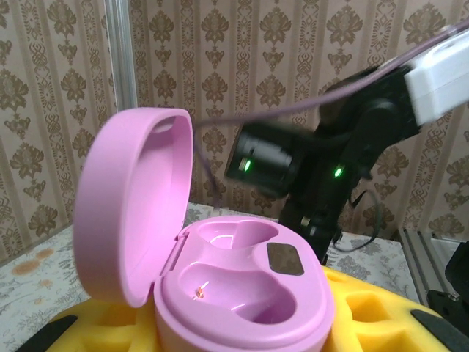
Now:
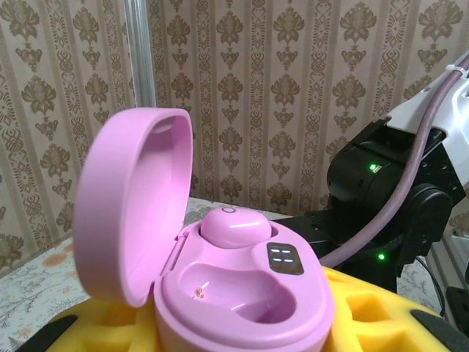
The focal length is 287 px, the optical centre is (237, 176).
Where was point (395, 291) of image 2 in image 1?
hidden
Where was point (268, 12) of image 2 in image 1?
[255, 11]
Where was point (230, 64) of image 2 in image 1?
[215, 63]
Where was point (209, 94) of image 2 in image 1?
[192, 93]
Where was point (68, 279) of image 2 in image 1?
[41, 288]
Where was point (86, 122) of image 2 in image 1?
[61, 119]
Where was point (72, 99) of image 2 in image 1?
[47, 95]
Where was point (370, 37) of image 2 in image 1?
[356, 40]
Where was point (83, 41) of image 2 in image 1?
[58, 33]
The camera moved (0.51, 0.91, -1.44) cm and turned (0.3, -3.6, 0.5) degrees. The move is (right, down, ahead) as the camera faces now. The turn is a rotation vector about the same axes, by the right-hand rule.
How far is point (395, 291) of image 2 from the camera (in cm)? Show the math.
In image 1: hidden, so can't triangulate
Depth ≈ 22.4 cm
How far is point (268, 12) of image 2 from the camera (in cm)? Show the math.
In image 1: (255, 11)
Lens distortion: small
Without the rotation = (255, 11) rotated by (-0.3, 3.6, -0.5) degrees = (272, 12)
Parallax in x = 272 − 268 = 4 px, too small to triangulate
Depth ≈ 62.8 cm
